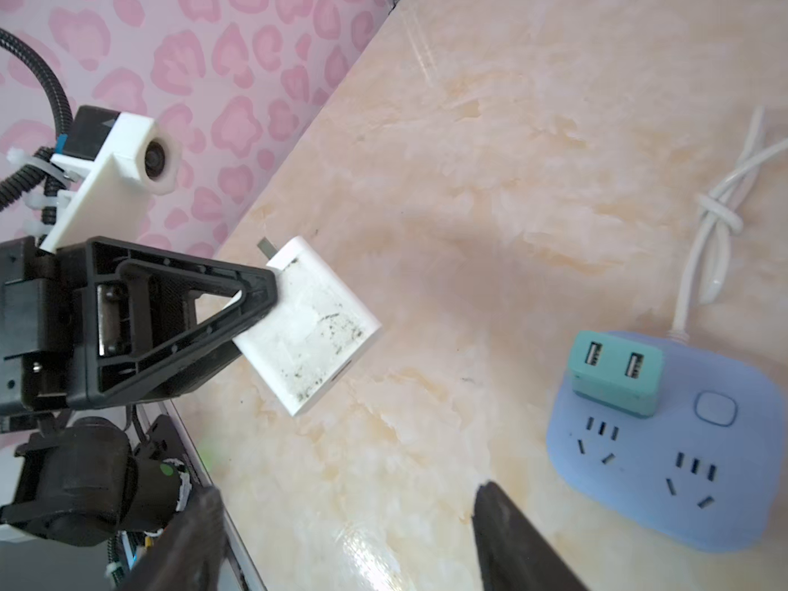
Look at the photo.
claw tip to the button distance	22.9 cm
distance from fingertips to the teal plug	17.5 cm
